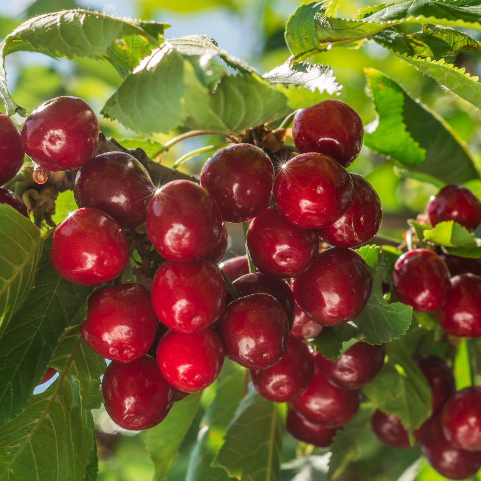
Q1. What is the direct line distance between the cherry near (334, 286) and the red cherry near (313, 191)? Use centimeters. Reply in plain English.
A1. The cherry near (334, 286) and the red cherry near (313, 191) are 3.2 cm apart.

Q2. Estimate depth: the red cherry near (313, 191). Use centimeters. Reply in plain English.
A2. The estimated depth of the red cherry near (313, 191) from the camera is 19.8 cm.

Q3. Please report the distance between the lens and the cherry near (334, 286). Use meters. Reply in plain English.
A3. The estimated depth of the cherry near (334, 286) from the camera is 0.213 m.

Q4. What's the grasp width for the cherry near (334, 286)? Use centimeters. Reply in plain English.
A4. The true width of the cherry near (334, 286) is 2.4 cm.

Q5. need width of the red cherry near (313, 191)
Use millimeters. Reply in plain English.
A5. To grasp the red cherry near (313, 191), the gripper must open about 22 mm.

